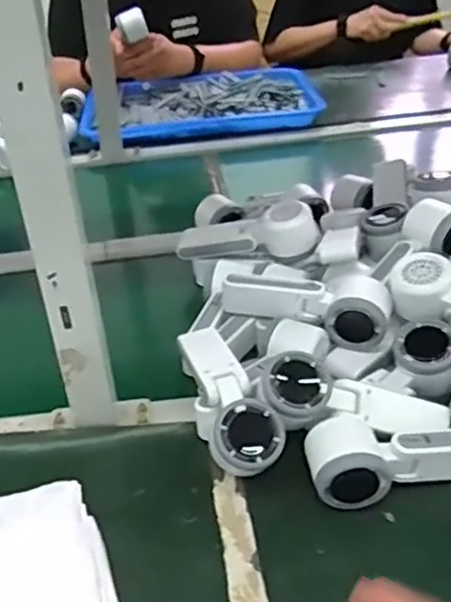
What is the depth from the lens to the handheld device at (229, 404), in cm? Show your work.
Edges: (178, 336), (272, 465)
True size across the view ≈ 14.5 cm
Size in pixels = √((272 − 178)² + (465 − 336)²) = 160 px
Focal length ≈ 630 px
Distance = focal length × true size / size in pixels = 630 × 14.5 / 160 = 57.1 cm
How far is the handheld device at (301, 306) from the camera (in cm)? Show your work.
Edges: (227, 275), (391, 322)
True size across the view ≈ 17.8 cm
Size in pixels = √((391 − 227)² + (322 − 275)²) = 171 px
Distance = focal length × true size / size in pixels = 630 × 17.8 / 171 = 65.6 cm
